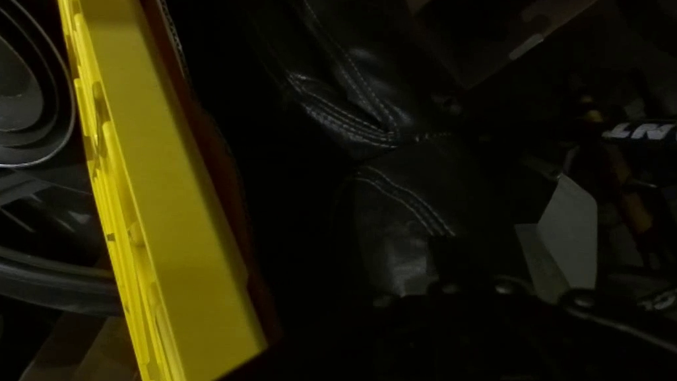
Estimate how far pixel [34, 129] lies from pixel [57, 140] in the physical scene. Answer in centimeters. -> 3.7 centimetres
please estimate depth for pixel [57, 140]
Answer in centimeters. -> 67.4 centimetres
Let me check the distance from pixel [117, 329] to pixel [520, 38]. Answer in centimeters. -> 111.0 centimetres
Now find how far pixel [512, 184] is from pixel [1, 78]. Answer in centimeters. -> 76.1 centimetres
